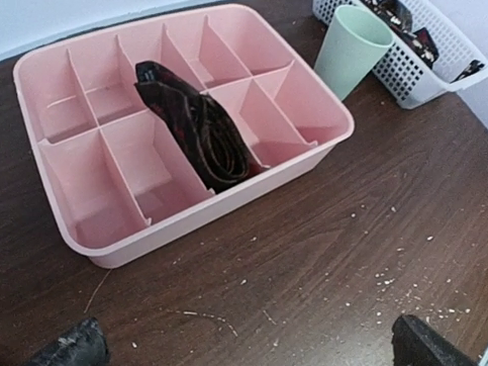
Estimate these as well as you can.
How much lateral travel brings the tool tip in line with the pink divided box located at (125, 191)? I need it in cm. Number only. Use signs: + is right.
Answer:
-10.8
How much lateral travel brings the tool tip in line with the divider located at (93, 196)? I need it in cm. Number only. Positive means right.
Answer:
-15.9
How deep is the divider located at (93, 196) relative to the fingertips, in the gripper's pointing direction? I need it in cm. Number only.
Answer:
21.1
